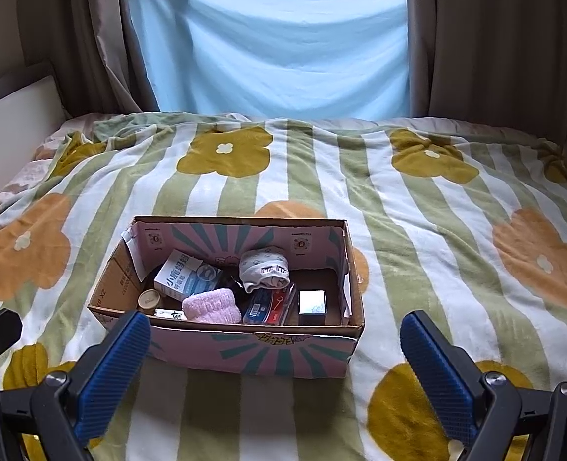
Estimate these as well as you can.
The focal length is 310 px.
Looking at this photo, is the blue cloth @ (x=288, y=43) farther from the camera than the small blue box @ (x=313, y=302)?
Yes.

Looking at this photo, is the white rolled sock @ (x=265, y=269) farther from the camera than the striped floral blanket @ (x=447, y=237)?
No.

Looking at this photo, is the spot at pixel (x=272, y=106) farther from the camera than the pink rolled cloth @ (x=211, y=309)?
Yes.

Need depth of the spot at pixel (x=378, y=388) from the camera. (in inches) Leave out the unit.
12.4

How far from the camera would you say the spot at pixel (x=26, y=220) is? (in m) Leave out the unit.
0.502

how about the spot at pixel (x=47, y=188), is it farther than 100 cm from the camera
No.

